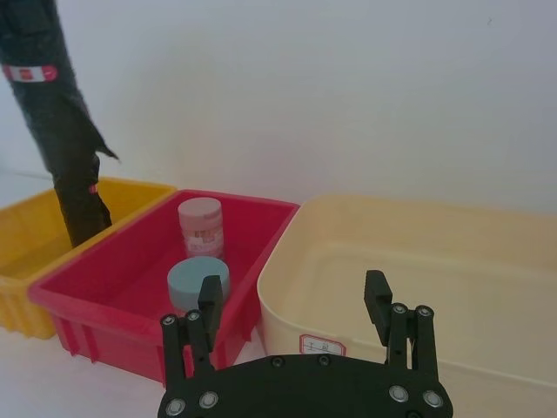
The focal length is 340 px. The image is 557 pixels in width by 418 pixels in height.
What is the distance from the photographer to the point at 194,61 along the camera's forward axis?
1.659 feet

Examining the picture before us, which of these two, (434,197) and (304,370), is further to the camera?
(434,197)

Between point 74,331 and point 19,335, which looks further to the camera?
point 19,335

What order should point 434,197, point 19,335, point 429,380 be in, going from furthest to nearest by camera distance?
point 434,197 → point 19,335 → point 429,380

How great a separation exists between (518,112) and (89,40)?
2.050ft

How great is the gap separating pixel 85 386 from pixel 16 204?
0.854ft

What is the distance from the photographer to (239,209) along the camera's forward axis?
17.84 inches

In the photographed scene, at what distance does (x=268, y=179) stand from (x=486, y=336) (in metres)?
0.353

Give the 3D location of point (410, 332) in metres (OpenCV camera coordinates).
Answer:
(0.055, 0.052, 0.142)

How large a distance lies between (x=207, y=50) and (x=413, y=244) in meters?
0.397

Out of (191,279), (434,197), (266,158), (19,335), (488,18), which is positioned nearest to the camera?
(191,279)

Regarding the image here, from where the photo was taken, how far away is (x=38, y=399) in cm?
27.2

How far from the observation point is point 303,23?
17.24 inches

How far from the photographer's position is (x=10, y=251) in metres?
0.422

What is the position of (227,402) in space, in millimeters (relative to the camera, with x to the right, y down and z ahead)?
(-16, 58, 102)

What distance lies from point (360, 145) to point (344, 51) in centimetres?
12.6

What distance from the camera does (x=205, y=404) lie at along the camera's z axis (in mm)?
101

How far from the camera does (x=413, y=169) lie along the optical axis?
47.3 centimetres

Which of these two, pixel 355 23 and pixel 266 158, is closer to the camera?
pixel 355 23

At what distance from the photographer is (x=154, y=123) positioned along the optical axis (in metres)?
0.569

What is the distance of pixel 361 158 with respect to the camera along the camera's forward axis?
0.490 metres

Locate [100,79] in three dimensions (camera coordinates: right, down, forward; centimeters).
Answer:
(-29.9, -21.5, 56.6)

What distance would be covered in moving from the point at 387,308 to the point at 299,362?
5.7cm
